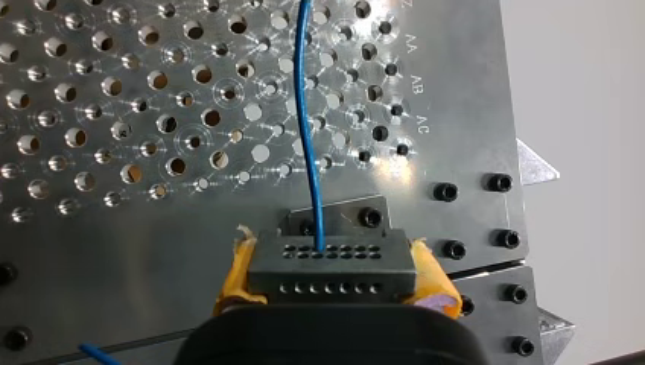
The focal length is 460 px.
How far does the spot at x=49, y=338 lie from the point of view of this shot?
about 21.1 centimeters
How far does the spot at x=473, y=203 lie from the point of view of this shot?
about 23.9 centimeters
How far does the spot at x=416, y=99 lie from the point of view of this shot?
about 23.0 centimeters
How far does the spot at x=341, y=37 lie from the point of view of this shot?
about 22.2 centimeters
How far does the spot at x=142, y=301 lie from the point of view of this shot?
about 21.7 centimeters
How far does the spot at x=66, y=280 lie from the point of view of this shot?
about 21.1 centimeters
